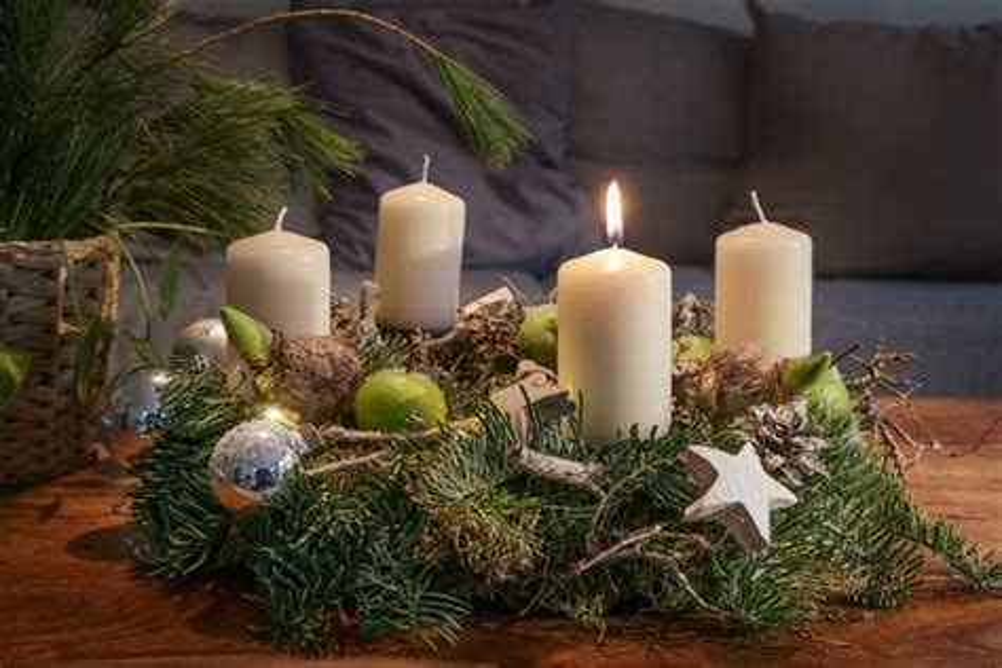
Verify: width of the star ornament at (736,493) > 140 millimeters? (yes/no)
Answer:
No.
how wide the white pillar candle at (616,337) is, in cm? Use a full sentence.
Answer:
The white pillar candle at (616,337) has a width of 6.0 centimeters.
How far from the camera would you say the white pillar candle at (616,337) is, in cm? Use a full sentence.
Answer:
The distance from the camera to the white pillar candle at (616,337) is 140.7 centimeters.
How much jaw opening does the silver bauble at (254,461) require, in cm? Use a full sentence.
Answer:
The real width of the silver bauble at (254,461) is roughly 5.3 centimeters.
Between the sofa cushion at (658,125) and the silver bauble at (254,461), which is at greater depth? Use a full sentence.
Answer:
Checking the sofa cushion at (658,125) against the silver bauble at (254,461), the farther from the camera turns out to be the sofa cushion.
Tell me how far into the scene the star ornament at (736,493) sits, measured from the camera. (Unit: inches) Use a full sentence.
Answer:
The distance between the lens and the star ornament at (736,493) is 51.8 inches.
